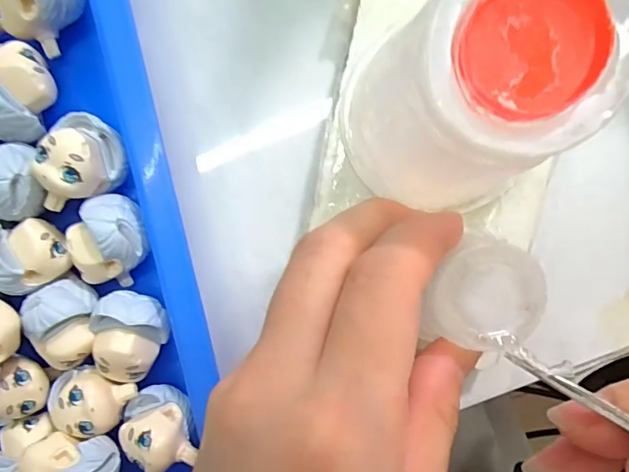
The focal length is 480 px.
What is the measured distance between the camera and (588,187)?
172mm

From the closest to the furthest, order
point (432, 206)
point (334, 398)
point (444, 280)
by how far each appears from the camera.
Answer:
point (334, 398), point (444, 280), point (432, 206)

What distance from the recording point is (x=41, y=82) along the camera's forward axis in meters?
0.143

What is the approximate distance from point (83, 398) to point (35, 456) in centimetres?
2.0

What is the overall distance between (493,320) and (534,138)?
47mm

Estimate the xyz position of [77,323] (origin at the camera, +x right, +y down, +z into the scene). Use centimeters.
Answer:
(-7.5, 2.8, 14.3)

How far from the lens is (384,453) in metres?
0.090

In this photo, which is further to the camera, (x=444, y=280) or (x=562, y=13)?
(x=444, y=280)

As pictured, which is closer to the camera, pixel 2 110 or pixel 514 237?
pixel 2 110

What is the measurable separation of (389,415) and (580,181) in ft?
0.387

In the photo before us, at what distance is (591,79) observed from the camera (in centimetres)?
10.1

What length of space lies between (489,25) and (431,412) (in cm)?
8.7

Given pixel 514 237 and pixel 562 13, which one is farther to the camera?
pixel 514 237

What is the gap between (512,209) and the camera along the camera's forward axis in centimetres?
16.1

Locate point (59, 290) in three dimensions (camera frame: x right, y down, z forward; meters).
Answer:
(-0.079, 0.017, 0.141)

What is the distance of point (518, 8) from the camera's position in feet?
0.330

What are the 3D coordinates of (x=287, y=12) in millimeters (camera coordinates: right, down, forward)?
(-10, -70, 163)

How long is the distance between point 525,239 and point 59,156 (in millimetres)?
143

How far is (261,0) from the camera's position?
0.534 ft

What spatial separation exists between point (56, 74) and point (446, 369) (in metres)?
0.149

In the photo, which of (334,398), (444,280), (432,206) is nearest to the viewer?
(334,398)

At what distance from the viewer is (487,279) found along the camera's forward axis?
0.125 m

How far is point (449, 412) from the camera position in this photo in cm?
12.3
